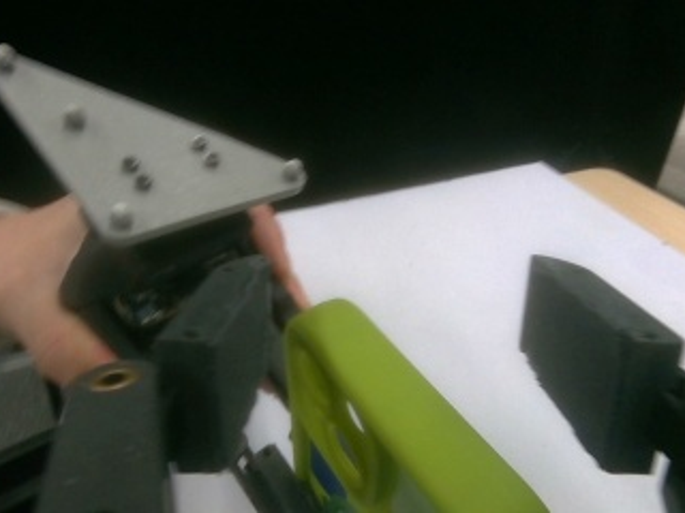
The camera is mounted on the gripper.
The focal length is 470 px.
What is the depth value of the spot at (446, 210)? Measure in m. Leave out the unit. 0.486
The spot at (270, 78) or the spot at (495, 63), which one's closer? spot at (270, 78)
Estimate the camera's range to the spot at (551, 63). Measure in m. Leave out the unit. 1.288
distance from camera to the spot at (112, 317)? Measure in m. Leave out the unit. 0.159
